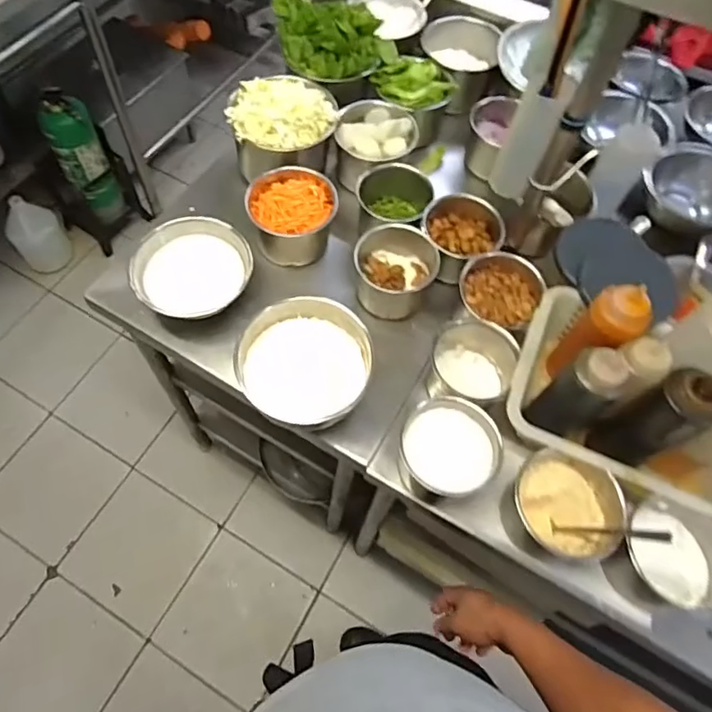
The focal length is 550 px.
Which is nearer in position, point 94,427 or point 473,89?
point 473,89

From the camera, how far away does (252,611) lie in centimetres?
148.4

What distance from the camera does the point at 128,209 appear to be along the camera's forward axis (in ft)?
6.232

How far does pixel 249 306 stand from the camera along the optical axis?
2.768ft

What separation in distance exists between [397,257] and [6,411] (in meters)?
1.488

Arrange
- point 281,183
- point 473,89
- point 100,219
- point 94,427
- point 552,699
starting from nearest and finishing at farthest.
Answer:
point 552,699 → point 281,183 → point 473,89 → point 94,427 → point 100,219

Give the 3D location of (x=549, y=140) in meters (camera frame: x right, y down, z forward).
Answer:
(0.229, -0.257, 0.647)

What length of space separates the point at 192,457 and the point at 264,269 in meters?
0.907

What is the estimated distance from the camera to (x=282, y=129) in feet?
2.696

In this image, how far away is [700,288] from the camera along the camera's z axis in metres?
0.834

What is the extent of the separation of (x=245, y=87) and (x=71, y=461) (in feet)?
3.860

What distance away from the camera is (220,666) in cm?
141.6

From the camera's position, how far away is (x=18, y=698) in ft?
4.494

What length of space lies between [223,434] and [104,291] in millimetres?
654

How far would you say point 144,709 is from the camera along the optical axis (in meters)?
1.354

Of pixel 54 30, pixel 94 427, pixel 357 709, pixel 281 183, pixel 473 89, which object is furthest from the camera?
pixel 94 427

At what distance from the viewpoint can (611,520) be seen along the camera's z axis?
68.1 cm

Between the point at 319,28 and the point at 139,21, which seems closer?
the point at 319,28

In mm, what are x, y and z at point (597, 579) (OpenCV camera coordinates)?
(294, 271, 710)

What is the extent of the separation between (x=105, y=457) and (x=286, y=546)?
579 millimetres

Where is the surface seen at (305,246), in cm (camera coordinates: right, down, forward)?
(-8.5, -18.0, 88.6)

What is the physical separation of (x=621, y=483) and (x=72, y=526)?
1.428 m

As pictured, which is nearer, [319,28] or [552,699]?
[552,699]
